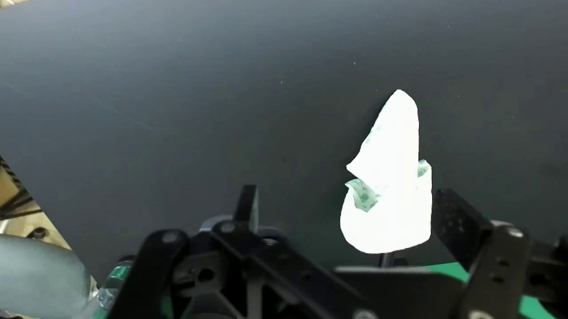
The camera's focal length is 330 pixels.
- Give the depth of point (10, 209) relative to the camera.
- roughly 51.3 in
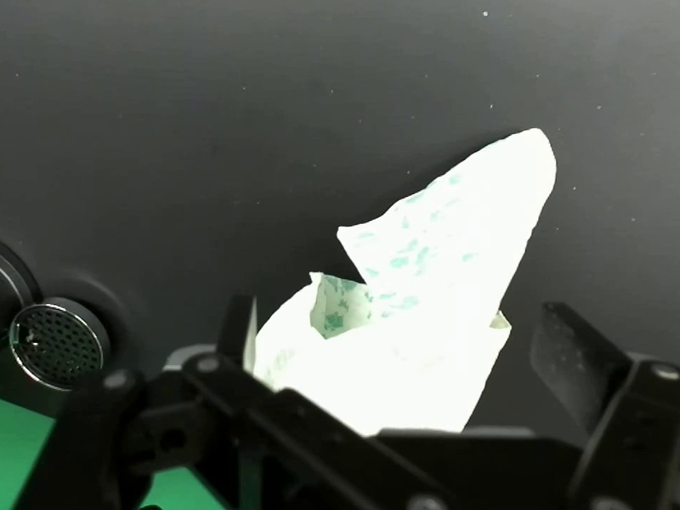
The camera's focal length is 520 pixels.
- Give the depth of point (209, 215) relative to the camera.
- roughly 16.8 in
